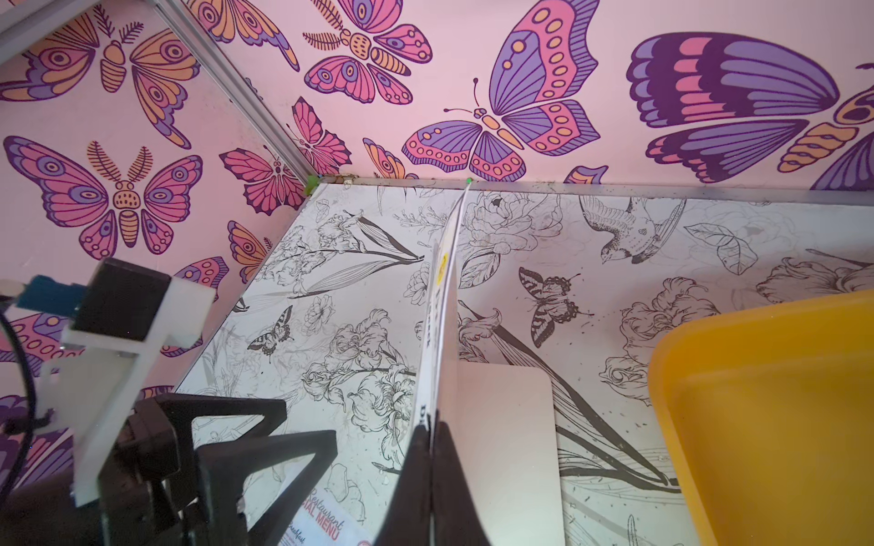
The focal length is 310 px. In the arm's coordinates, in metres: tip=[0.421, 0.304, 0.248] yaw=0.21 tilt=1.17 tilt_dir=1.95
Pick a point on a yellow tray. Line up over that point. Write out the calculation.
Yellow tray: at (763, 378)
Going straight down, the gripper lands at: (530, 499)
Offset right in the image ≈ 0.196 m
Offset up in the image ≈ 0.071 m
Image right, in the arm's axes = (cos(yaw), sin(yaw)) = (cos(0.21), sin(0.21)) = (0.978, 0.208)
Image up, in the arm's axes = (-sin(yaw), cos(yaw)) = (-0.208, 0.978)
Move = offset right · image right + offset up · image up = 0.196 · (0.978, 0.208) + 0.071 · (-0.208, 0.978) = (0.177, 0.110) m
New position = tip + move = (0.421, 0.304) + (0.177, 0.110) = (0.598, 0.414) m
Length of the move = √(0.177² + 0.110²) = 0.208 m
Lined up already (within 0.02 m)? 0.208 ≥ 0.02, so no
